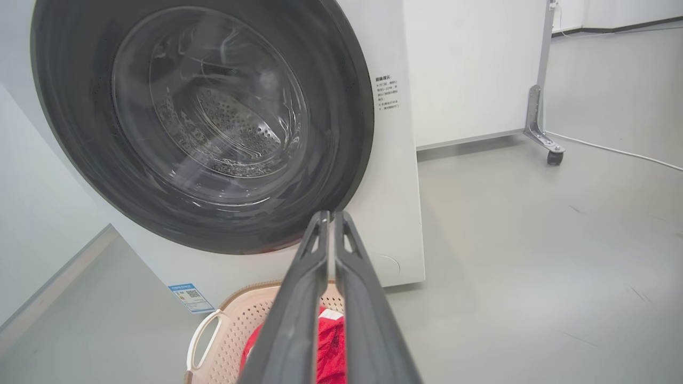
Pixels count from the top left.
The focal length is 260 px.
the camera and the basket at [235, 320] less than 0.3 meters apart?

no

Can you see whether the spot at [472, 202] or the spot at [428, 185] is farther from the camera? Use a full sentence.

Out of the spot at [472, 202] and the spot at [428, 185], the one further from the camera is the spot at [428, 185].

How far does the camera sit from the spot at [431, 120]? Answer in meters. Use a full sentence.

The estimated depth of the spot at [431, 120] from the camera is 0.997 meters.

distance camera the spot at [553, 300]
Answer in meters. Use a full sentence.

The depth of the spot at [553, 300] is 0.520 meters.

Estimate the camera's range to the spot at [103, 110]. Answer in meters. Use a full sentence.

The distance between the lens and the spot at [103, 110] is 0.387 meters.

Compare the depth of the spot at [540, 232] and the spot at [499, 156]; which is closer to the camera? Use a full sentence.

Comparing the spot at [540, 232] and the spot at [499, 156], the smaller distance from the camera belongs to the spot at [540, 232].

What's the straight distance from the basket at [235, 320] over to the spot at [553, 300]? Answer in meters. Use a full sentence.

The segment joining the basket at [235, 320] and the spot at [553, 300] has a length of 0.641 meters.

